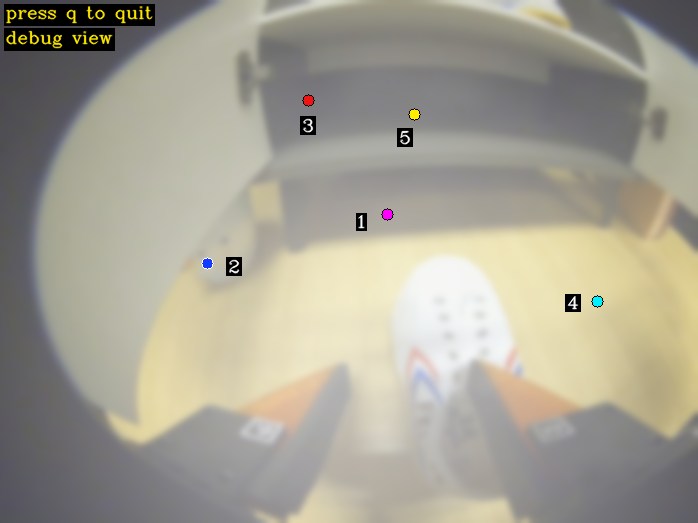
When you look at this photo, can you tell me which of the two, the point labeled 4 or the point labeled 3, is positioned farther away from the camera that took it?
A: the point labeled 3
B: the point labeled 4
A
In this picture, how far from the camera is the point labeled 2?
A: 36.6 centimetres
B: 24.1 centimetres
B
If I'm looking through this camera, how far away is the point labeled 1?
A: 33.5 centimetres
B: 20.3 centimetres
A
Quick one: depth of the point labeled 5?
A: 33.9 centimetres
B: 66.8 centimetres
A
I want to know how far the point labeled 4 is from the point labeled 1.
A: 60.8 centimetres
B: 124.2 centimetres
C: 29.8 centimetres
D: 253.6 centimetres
C
